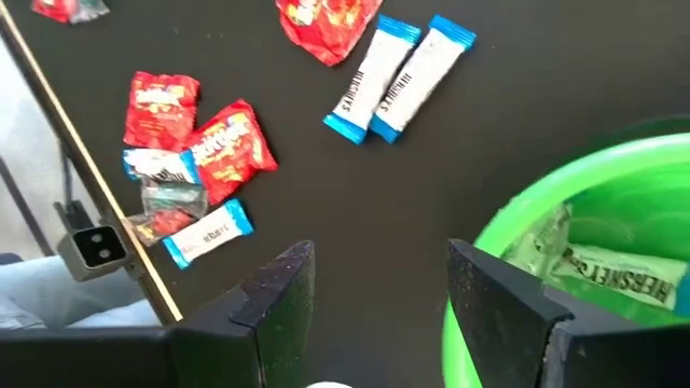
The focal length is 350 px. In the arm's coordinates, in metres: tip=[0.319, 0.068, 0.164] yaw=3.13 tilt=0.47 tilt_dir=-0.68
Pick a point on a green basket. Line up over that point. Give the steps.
Green basket: at (640, 170)
Where the gripper would land: (448, 202)
Gap right in the picture ≈ 0.077 m
Gap up in the picture ≈ 0.026 m
Picture right, in the arm's axes = (cos(yaw), sin(yaw)) = (cos(3.13), sin(3.13)) = (-1.000, 0.012)
Picture up, in the arm's axes = (-sin(yaw), cos(yaw)) = (-0.012, -1.000)
Move = gap right × picture right + gap up × picture up = 0.077 × (-1.000, 0.012) + 0.026 × (-0.012, -1.000) = (-0.077, -0.025) m
Goal = tip + move = (0.319, 0.068) + (-0.077, -0.025) = (0.242, 0.043) m
Length of the move = √((-0.077)² + (-0.025)²) = 0.081 m
Lined up before the move (within 0.02 m)? 0.081 ≥ 0.02, so no
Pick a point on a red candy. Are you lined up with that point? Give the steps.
Red candy: at (229, 146)
Where the gripper would land: (448, 202)
Gap right in the picture ≈ -0.186 m
Gap up in the picture ≈ 0.046 m
Picture right, in the arm's axes = (cos(yaw), sin(yaw)) = (cos(3.13), sin(3.13)) = (-1.000, 0.012)
Picture up, in the arm's axes = (-sin(yaw), cos(yaw)) = (-0.012, -1.000)
Move = gap right × picture right + gap up × picture up = -0.186 × (-1.000, 0.012) + 0.046 × (-0.012, -1.000) = (0.185, -0.048) m
Goal = tip + move = (0.319, 0.068) + (0.185, -0.048) = (0.504, 0.020) m
Length of the move = √(0.185² + (-0.048)²) = 0.191 m
Lined up (within 0.02 m)? 0.191 ≥ 0.02, so no
